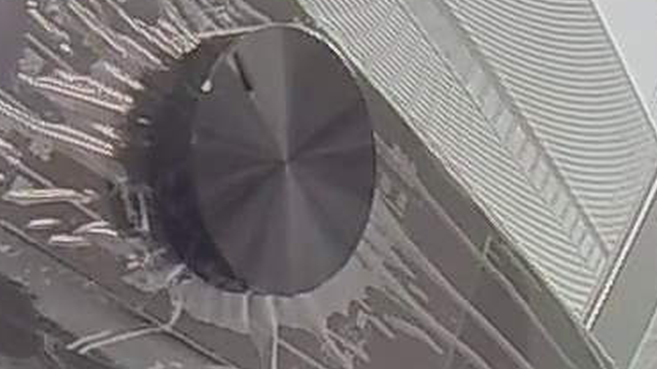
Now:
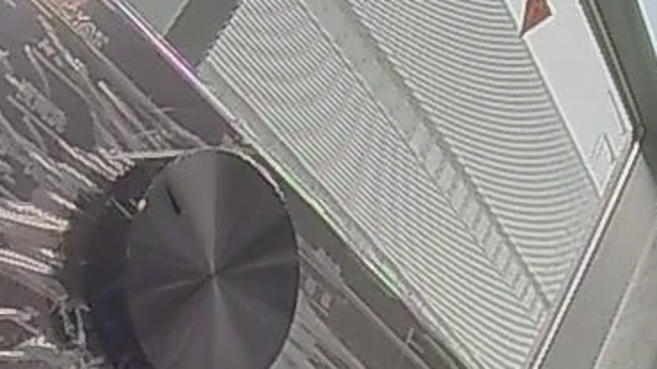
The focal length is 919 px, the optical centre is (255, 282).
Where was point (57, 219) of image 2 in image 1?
[119, 95]
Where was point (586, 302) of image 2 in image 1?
[649, 244]
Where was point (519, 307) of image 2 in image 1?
[576, 252]
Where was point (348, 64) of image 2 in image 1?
out of view
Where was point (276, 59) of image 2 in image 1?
out of view
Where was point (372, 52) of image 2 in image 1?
out of view
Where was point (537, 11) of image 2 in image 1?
out of view
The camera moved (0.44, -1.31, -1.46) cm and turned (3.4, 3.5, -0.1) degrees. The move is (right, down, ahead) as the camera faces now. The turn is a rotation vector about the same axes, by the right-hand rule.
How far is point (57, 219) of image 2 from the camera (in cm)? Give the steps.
In image 1: (119, 95)
Lens distortion: small
Corrected for the turn = (119, 95) rotated by (-3.4, -3.5, 0.1) degrees = (63, 149)
Parallax in y = 149 - 219 = -70 px
Pixels from centre = 149 - 282 = -133 px
Depth = (focal length · move down - pixels from centre · move ahead) / parallax = (919 · (-1.31) - (-133) · (-1.46)) / (-70) = (-1203.89 - 194.18) / (-70) = -1398.07 / (-70) = 20.0 cm
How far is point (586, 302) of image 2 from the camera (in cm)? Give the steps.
In image 1: (649, 244)
Lens distortion: too large to triangulate
Estimated depth ≈ 203.8 cm
